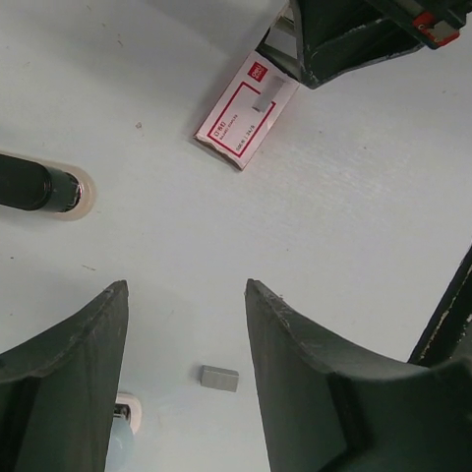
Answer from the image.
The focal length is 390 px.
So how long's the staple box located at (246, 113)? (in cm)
6.3 cm.
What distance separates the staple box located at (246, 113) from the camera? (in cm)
24.7 cm.
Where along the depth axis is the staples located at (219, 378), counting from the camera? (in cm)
27.5 cm.
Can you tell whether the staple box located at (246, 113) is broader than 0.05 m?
Nope.
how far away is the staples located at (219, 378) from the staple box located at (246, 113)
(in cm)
18.3 cm.
